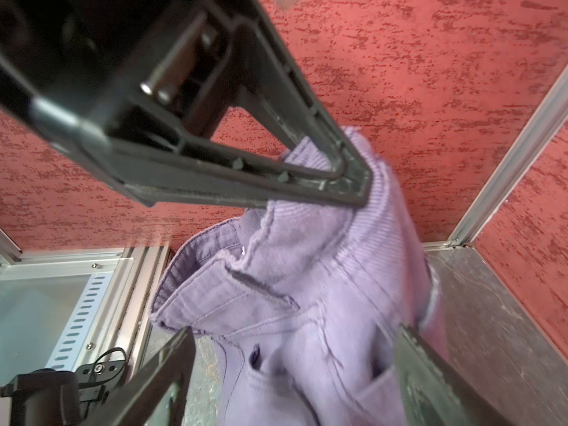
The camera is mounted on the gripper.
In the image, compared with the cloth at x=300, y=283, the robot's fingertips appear lower.
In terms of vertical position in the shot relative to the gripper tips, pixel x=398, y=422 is further down.
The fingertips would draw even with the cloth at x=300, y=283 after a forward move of 24 millimeters.
